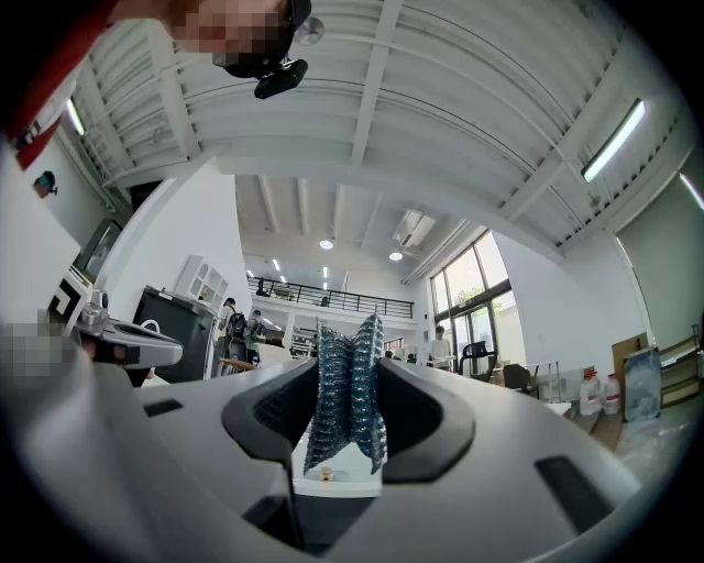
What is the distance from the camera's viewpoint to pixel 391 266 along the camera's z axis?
6.88 meters

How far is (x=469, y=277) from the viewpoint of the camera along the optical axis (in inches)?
171.58

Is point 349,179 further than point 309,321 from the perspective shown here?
No

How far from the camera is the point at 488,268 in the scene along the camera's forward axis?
3.63 metres

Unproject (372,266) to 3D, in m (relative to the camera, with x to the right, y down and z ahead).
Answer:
(0.795, -0.591, 6.754)

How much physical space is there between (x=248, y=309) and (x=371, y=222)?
4.79 meters

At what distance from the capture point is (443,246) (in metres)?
4.81

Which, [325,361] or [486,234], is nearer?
[325,361]

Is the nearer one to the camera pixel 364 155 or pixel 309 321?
pixel 364 155

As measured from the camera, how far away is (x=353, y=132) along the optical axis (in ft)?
3.81

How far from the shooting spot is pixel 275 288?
6.37 m

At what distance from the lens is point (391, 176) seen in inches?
50.88

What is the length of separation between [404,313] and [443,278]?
2059 mm

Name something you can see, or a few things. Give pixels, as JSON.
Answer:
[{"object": "blue-and-white checked mesh scrubber", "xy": [344, 407]}]

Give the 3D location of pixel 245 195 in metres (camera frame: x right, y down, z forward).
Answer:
(-3.871, -3.111, 5.018)

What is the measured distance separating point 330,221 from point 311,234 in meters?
1.06

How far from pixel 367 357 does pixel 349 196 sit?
18.487ft

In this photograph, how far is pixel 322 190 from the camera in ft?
16.58
